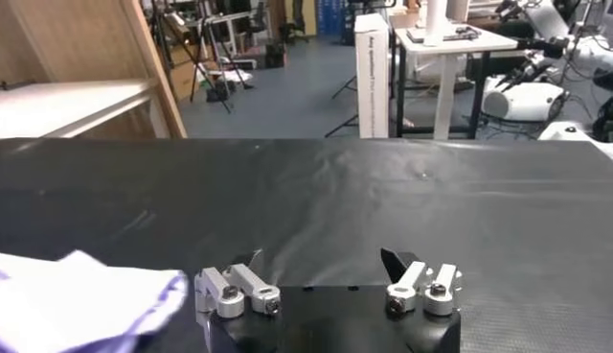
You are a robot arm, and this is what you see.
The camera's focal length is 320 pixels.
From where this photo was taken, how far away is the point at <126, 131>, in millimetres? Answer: ~1452 millimetres.
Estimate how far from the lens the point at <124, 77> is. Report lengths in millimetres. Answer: ~1507 millimetres.
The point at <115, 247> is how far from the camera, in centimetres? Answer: ~37.2 centimetres.
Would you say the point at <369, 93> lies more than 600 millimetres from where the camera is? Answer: Yes.
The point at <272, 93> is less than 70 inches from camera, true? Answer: No.
